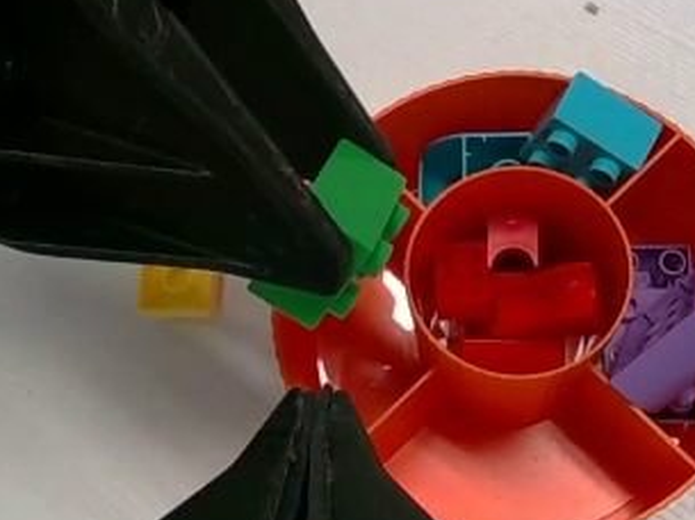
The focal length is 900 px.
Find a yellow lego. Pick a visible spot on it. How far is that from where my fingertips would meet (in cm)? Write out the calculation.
Where the fingertips would meet: at (318, 411), depth ~ 14.9 cm
Yellow lego: at (169, 293), depth ~ 37.0 cm
Ahead = object depth - fingertip depth = 37.0 - 14.9 = 22.1 cm
Right of the fingertips ~ -7.1 cm
Down from the fingertips ~ -2.4 cm
Total distance = sqrt(ahead**2 + right**2 + down**2) = sqrt(22.1**2 + (-7.1)**2 + (-2.4)**2) = 23.3 cm
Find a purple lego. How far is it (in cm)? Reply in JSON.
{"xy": [677, 338], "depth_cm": 24.4}
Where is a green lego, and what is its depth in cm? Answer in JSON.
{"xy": [358, 185], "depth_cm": 21.5}
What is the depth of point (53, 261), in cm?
39.5
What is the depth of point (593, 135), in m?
0.273
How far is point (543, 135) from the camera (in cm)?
28.2
